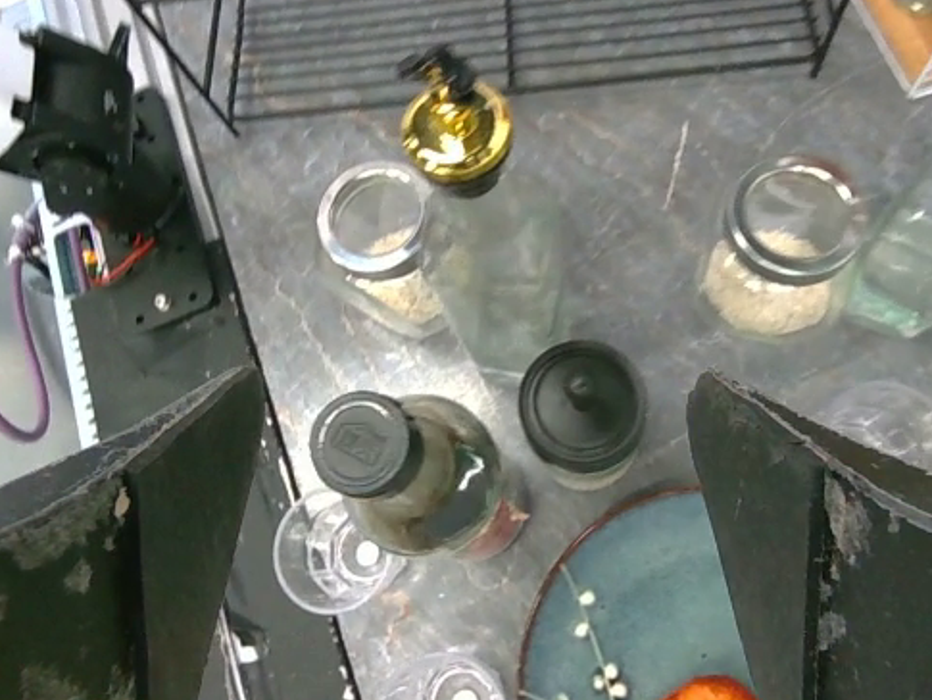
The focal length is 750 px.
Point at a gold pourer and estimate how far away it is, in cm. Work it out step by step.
Location: (458, 125)
Edges: (403, 120), (510, 115)
Span in pixels = √((510 - 403)² + (120 - 115)²) = 107 px
True span ≈ 3.4 cm
Depth = focal length × true span / span in pixels = 750 × 3.4 / 107 = 23.8 cm
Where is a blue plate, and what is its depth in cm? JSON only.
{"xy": [646, 577], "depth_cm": 41.7}
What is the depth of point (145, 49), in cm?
60.3
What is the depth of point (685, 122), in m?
0.522
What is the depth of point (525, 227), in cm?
29.8
